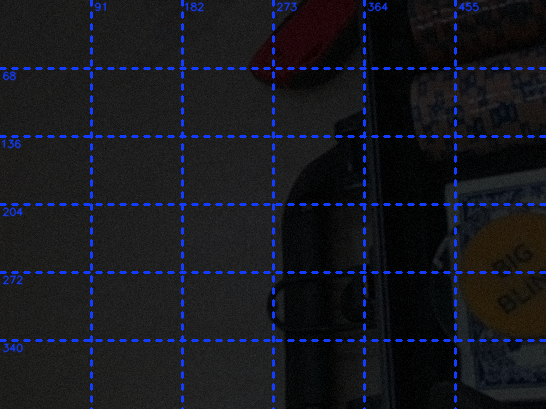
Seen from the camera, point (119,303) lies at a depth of 16.7 inches.
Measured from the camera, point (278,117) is 16.2 inches away.
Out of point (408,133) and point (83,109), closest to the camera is point (408,133).
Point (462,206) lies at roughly 12.7 inches from the camera.
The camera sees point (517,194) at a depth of 12.3 inches.
